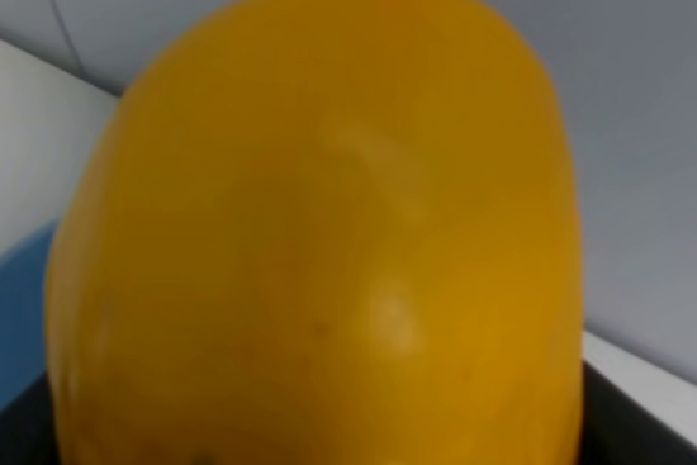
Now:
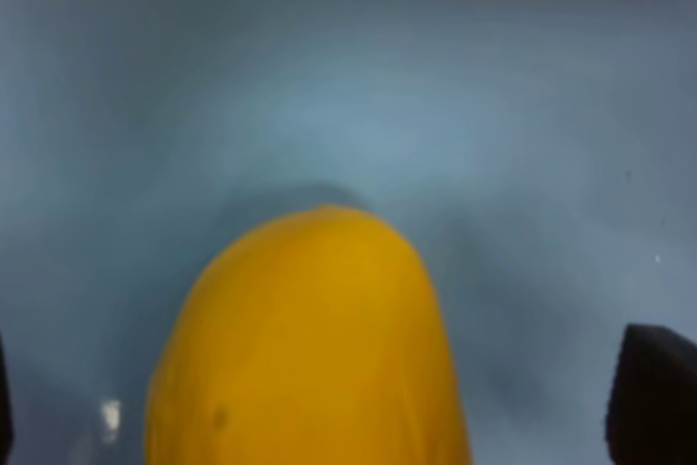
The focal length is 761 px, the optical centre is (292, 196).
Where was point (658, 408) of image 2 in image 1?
on the gripper
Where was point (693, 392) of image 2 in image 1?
on the gripper
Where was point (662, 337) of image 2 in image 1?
on the gripper
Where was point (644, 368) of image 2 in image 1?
on the gripper
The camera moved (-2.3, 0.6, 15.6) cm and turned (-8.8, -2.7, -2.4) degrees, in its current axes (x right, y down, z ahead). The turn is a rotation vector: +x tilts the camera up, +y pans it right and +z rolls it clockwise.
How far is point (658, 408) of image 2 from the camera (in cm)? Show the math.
Same point in image 1: it moves with the camera, so can't triangulate
Depth by eye ≈ 10.8 cm
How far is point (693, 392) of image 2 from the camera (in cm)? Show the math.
Same point in image 1: it moves with the camera, so can't triangulate
Depth by eye ≈ 10.1 cm
